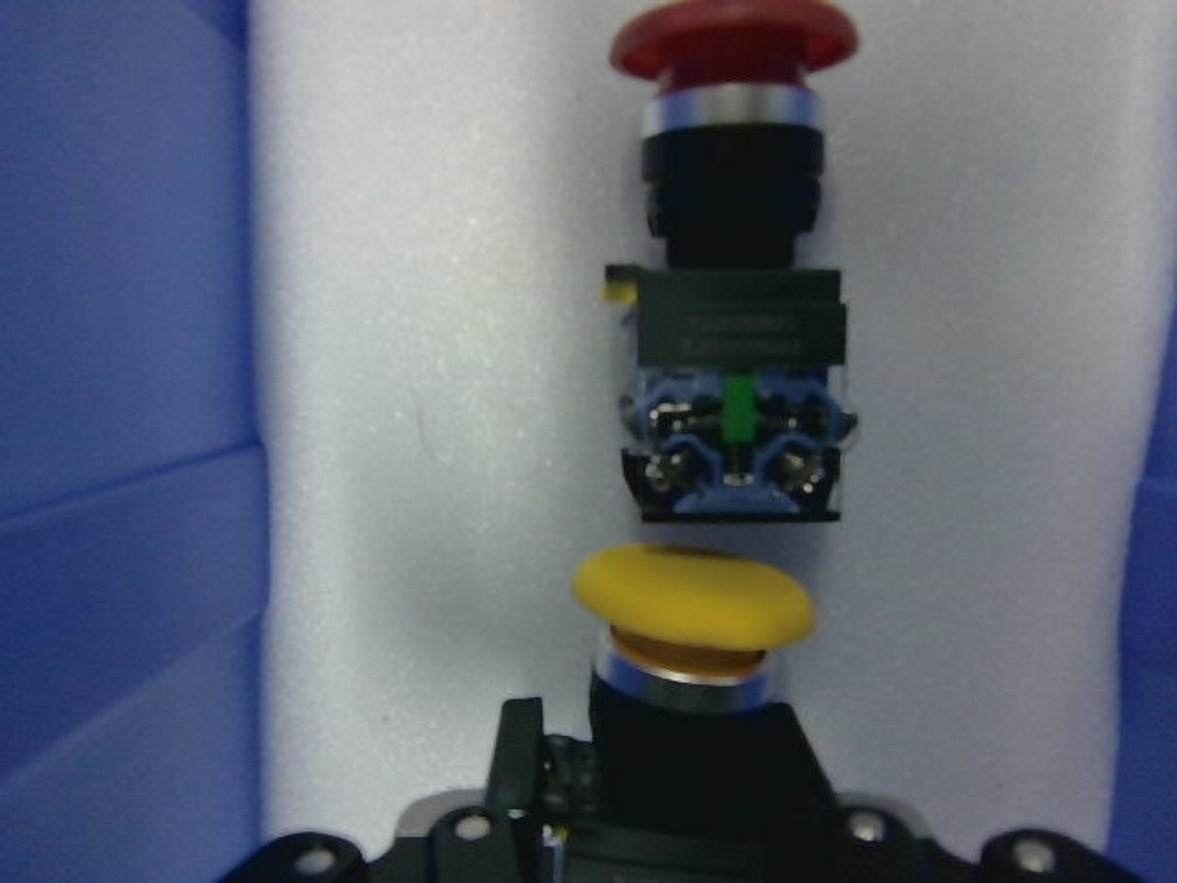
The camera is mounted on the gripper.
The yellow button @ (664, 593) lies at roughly 14.5 centimetres from the camera.
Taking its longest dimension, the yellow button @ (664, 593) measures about 4.3 centimetres.
